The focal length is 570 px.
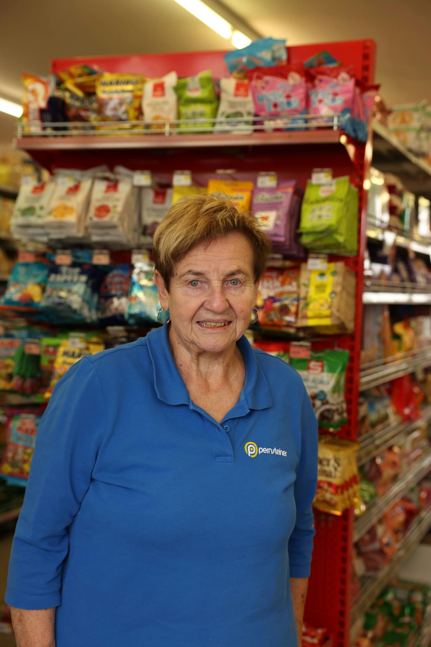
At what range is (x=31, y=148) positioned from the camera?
9.44 ft

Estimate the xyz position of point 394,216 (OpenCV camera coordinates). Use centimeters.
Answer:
(114, -68, 363)

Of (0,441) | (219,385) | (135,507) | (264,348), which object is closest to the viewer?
(135,507)

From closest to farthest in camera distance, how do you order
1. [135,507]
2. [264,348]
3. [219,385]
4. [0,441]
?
[135,507]
[219,385]
[264,348]
[0,441]

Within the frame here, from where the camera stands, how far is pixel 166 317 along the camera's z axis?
1.65m

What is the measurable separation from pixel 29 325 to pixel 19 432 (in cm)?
67

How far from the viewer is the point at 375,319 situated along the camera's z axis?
338 cm

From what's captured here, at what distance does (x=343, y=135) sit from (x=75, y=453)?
1816 mm

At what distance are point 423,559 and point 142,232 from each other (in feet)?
11.2

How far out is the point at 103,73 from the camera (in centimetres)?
294

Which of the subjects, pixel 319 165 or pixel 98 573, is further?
pixel 319 165

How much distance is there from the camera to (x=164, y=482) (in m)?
1.31

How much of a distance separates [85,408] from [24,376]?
6.30ft

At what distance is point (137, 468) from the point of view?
1.33 meters

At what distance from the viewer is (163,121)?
268 centimetres

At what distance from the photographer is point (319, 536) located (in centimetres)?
276

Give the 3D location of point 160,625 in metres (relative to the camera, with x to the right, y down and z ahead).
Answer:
(-0.12, 0.68, 1.29)

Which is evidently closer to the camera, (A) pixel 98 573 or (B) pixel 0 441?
(A) pixel 98 573

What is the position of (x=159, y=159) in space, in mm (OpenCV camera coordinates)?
(-308, -901, 3133)

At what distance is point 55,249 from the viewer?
3.22 metres

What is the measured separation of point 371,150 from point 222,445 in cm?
228

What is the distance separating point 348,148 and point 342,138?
0.12m
